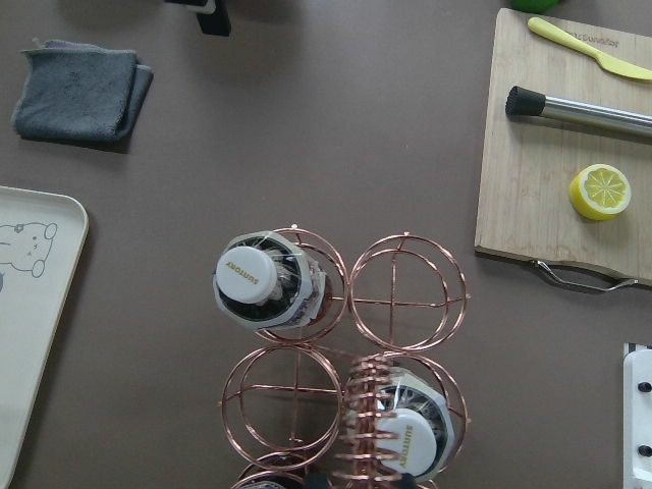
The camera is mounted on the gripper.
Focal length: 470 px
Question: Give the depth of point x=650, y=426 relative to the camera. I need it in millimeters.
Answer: ~457 millimeters.

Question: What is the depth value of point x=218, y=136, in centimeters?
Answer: ~54.8 centimeters.

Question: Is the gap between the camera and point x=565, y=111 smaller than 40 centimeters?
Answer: No.

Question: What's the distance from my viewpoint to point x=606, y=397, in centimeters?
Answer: ~47.8 centimeters.

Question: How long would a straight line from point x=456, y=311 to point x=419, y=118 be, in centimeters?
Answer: ~23.3 centimeters.

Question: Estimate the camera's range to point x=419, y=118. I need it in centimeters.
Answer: ~56.8 centimeters.

